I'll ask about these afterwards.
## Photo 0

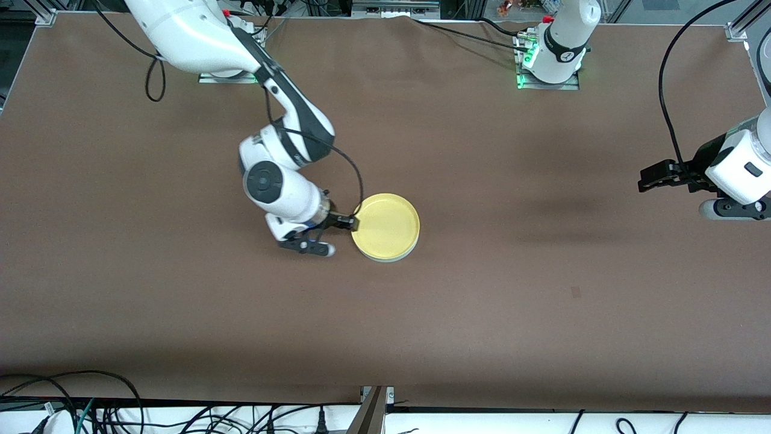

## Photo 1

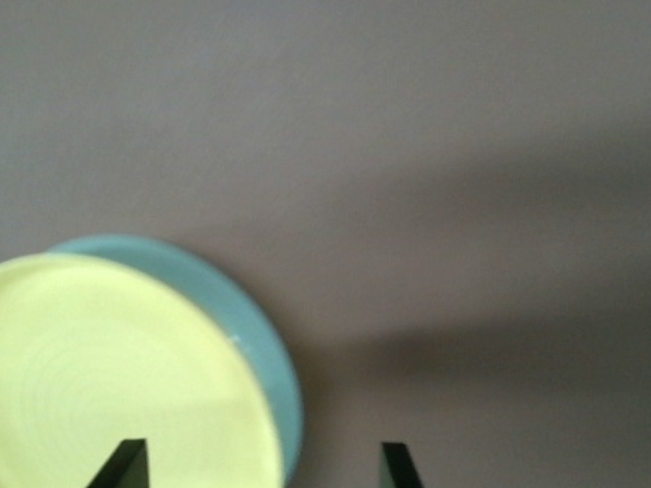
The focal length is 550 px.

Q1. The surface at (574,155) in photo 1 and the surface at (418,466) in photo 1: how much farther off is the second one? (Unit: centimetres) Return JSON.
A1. {"answer_cm": 4.0}

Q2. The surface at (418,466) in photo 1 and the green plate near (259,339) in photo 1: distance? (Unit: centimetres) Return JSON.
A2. {"answer_cm": 10.1}

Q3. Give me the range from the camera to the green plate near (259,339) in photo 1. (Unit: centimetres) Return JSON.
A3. {"answer_cm": 25.8}

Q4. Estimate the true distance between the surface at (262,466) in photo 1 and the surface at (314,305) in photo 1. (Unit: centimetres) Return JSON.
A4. {"answer_cm": 7.9}

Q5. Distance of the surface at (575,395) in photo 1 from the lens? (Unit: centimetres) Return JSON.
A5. {"answer_cm": 24.7}

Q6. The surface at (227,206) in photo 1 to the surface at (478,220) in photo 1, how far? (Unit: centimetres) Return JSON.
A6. {"answer_cm": 11.3}

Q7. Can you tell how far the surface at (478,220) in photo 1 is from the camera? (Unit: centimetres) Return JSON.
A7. {"answer_cm": 23.8}

